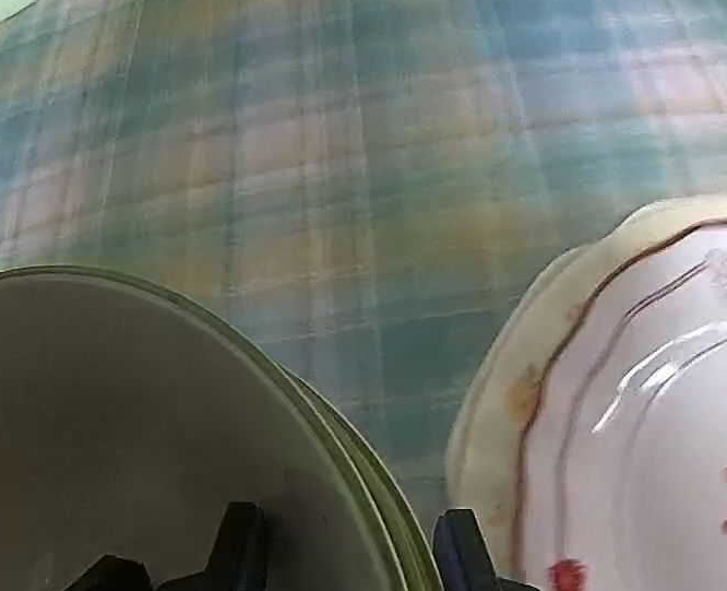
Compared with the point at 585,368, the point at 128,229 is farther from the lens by 4.7 in.
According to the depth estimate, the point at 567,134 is 10.9 in from the camera.
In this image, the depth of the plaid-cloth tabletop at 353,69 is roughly 12.5 in.
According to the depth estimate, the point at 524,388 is 7.6 in from the camera.
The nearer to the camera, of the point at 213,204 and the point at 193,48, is the point at 213,204.
